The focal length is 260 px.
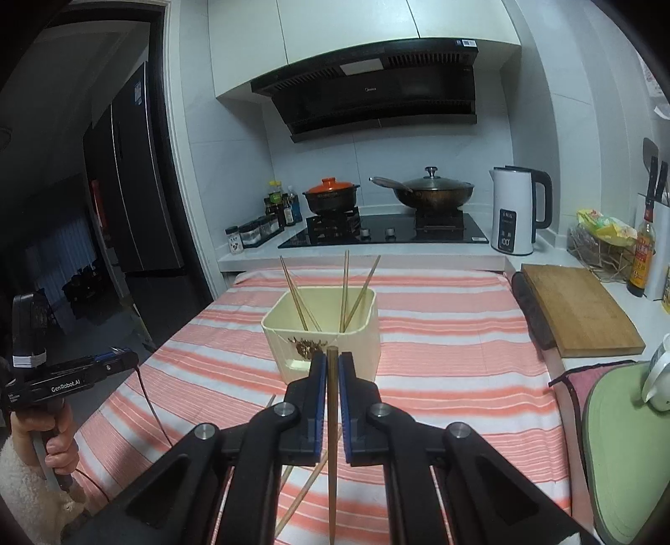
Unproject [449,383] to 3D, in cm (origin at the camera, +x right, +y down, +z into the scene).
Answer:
(18.5, 14.6, 35.2)

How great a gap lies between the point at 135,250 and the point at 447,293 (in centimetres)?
150.6

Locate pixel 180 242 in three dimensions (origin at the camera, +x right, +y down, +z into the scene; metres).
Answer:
(-0.612, -0.191, 0.908)

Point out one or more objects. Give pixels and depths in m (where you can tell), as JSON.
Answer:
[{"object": "lidded wok", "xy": [431, 191], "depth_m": 0.746}, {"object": "orange-lidded pot", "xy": [332, 195], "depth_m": 0.948}, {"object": "black hob", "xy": [383, 231]}]

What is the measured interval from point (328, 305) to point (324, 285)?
0.908ft

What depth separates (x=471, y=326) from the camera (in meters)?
0.458

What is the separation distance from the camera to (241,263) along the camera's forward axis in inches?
36.57

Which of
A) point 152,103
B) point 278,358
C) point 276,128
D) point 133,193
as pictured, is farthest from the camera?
point 276,128

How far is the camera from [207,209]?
906 millimetres

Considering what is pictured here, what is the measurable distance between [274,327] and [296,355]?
0.220ft

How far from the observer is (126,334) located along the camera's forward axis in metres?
2.112

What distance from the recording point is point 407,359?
0.421m

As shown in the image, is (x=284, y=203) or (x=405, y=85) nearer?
(x=405, y=85)

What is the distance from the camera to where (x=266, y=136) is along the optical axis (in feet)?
3.982

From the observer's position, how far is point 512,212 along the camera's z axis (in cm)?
53.8

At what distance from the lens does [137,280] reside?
1.251m

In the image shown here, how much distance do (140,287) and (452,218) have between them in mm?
1685

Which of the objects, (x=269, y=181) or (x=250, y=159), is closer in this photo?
(x=250, y=159)
